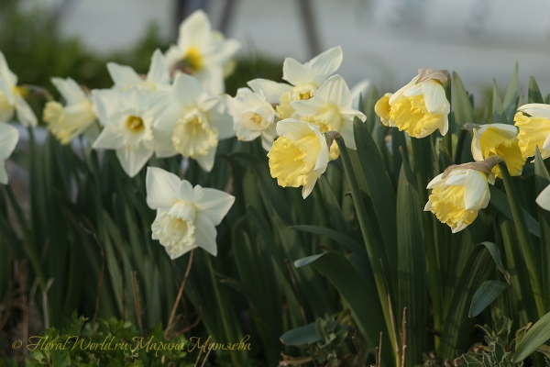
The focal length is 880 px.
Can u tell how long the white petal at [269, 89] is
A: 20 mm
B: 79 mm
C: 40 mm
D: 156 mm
C
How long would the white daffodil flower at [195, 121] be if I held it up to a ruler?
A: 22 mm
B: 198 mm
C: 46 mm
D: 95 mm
D
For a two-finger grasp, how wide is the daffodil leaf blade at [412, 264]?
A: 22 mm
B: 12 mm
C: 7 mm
A
